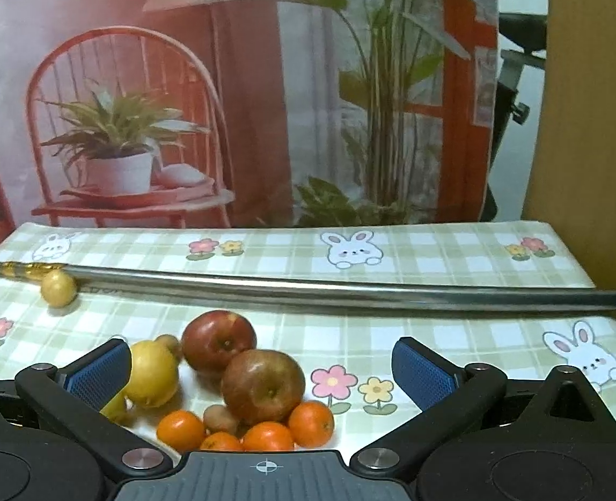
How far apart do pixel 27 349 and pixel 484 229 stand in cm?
62.6

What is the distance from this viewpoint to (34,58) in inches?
22.07

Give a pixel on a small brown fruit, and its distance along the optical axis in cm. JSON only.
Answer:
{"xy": [220, 416], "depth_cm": 29.3}

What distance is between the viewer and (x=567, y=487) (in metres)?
0.04

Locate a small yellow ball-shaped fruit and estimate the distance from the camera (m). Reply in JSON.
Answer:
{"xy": [59, 288], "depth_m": 0.409}

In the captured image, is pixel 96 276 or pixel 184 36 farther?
pixel 184 36

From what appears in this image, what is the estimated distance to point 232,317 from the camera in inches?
13.55

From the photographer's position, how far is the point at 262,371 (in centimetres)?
29.3

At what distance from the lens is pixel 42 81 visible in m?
0.59

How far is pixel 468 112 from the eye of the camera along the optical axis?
66.7cm

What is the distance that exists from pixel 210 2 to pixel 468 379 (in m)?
0.66

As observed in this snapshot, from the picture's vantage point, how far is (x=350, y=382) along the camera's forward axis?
348 mm

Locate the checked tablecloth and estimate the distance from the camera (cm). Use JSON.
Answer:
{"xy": [441, 258], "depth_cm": 49.8}

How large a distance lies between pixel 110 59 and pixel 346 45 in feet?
1.35

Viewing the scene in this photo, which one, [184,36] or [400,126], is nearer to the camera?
[184,36]

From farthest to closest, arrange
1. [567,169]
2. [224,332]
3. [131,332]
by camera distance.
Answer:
1. [567,169]
2. [131,332]
3. [224,332]

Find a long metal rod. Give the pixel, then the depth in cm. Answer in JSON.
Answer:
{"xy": [334, 290], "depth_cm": 41.5}

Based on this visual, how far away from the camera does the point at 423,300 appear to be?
1.328ft

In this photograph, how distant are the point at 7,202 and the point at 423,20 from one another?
934 mm

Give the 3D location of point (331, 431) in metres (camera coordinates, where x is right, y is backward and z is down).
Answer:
(0.020, -0.287, 0.139)

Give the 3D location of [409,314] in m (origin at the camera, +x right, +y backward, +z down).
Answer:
(0.108, -0.414, 0.067)
